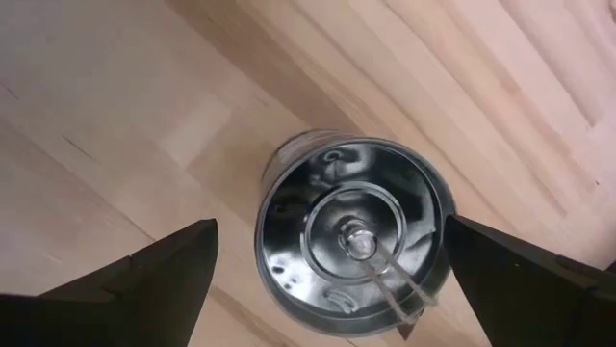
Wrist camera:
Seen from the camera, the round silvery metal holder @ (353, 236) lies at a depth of 11 centimeters.
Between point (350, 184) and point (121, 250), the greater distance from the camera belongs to point (121, 250).
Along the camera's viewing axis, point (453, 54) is 19 centimeters out.
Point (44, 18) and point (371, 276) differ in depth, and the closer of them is point (371, 276).
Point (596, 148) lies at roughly 22 centimeters from the camera.
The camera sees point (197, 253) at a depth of 9 centimeters.
